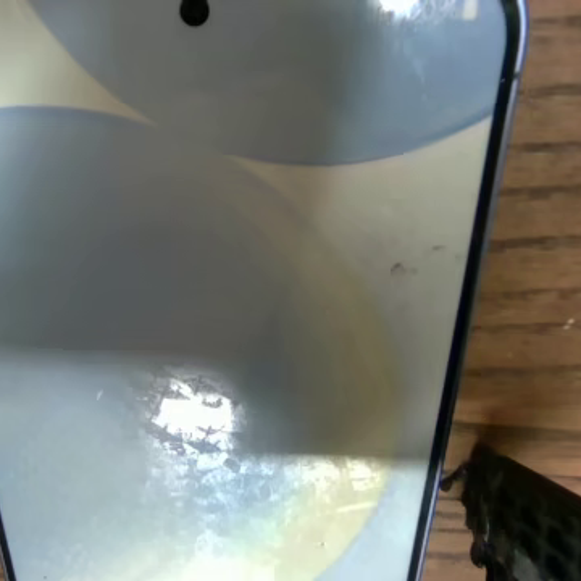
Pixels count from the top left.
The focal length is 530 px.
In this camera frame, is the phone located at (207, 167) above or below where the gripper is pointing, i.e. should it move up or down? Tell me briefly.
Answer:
Shift up, then it points at the phone.
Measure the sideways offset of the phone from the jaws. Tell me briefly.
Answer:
It's 0.1 cm to the left.
